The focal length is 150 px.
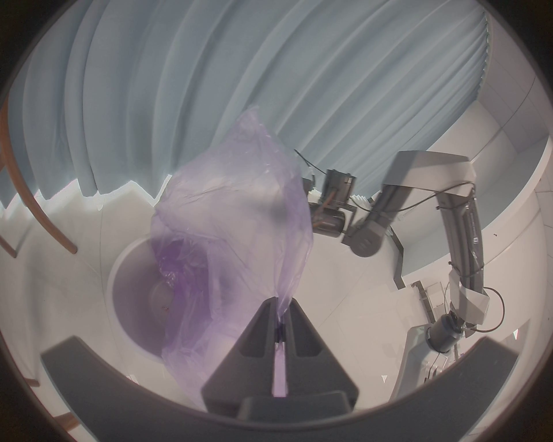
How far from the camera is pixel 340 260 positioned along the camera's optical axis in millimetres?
893

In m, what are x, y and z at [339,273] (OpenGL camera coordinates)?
(0.373, -0.312, -0.816)

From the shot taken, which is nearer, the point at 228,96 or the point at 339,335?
the point at 228,96

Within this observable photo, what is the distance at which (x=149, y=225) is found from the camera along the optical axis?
1.333 feet

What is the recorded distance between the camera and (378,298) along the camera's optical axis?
912 mm

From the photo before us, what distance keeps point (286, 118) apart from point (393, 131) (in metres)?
0.934

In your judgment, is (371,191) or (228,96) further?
(371,191)

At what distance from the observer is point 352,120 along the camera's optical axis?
1.946 ft

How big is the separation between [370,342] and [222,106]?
1.292 metres

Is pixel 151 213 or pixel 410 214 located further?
pixel 410 214

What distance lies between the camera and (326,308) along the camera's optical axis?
0.622 metres

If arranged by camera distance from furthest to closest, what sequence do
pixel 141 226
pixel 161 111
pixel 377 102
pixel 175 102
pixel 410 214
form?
pixel 410 214, pixel 377 102, pixel 141 226, pixel 175 102, pixel 161 111

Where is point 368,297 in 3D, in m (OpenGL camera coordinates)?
(0.618, -0.519, -0.840)

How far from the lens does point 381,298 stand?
0.934 meters

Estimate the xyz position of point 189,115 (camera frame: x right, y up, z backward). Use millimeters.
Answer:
(-268, 324, -353)

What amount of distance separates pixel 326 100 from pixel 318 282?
0.813 m

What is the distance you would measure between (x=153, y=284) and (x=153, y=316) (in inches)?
3.38

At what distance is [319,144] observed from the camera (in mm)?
700

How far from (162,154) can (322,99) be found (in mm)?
606

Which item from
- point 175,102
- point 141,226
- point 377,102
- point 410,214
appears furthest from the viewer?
point 410,214

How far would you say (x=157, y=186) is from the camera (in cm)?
41.9

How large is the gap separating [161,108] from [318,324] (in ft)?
2.955

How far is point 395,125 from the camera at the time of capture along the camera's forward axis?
75.2 cm
